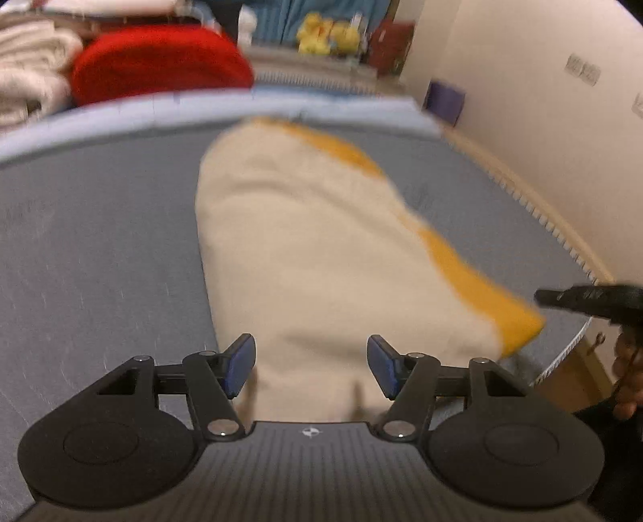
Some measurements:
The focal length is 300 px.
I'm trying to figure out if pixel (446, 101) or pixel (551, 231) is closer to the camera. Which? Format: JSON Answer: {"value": "pixel (551, 231)"}
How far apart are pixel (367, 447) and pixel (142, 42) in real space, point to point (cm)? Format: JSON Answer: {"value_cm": 93.4}
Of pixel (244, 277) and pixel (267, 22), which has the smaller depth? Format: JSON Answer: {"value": "pixel (244, 277)"}
